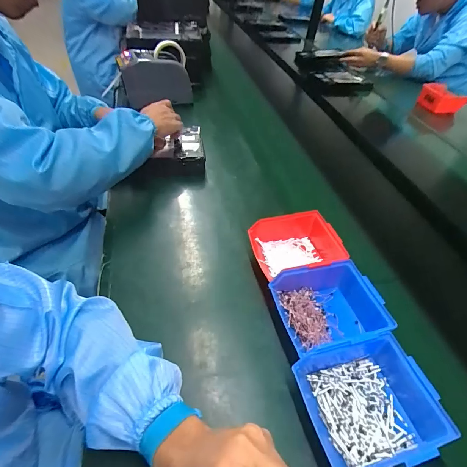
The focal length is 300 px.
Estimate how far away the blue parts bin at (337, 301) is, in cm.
44.0
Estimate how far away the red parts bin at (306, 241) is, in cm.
52.8
